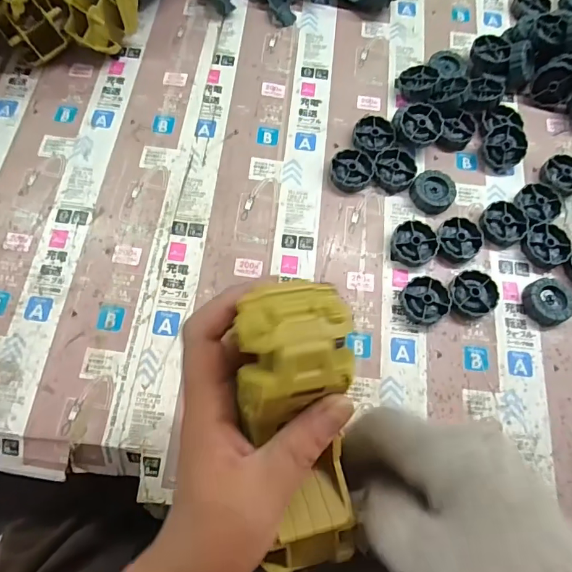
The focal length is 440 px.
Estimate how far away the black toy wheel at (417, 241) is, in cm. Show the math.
Opposite edges: (389, 244), (438, 244)
Actual span: about 4.2 cm
Apparent span = 438 - 389 = 49 px
Distance = focal length * actual span / apparent span = 440 * 4.2 / 49 = 37.7 cm
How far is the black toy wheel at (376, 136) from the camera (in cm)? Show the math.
Opposite edges: (351, 136), (395, 136)
Actual span: about 4.2 cm
Apparent span = 395 - 351 = 44 px
Distance = focal length * actual span / apparent span = 440 * 4.2 / 44 = 42.0 cm
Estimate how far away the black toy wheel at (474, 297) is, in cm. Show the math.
Opposite edges: (449, 294), (499, 294)
Actual span: about 4.1 cm
Apparent span = 499 - 449 = 50 px
Distance = focal length * actual span / apparent span = 440 * 4.1 / 50 = 36.1 cm
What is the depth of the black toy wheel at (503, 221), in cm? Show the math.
Opposite edges: (479, 224), (527, 224)
Actual span: about 4.3 cm
Apparent span = 527 - 479 = 48 px
Distance = focal length * actual span / apparent span = 440 * 4.3 / 48 = 39.4 cm
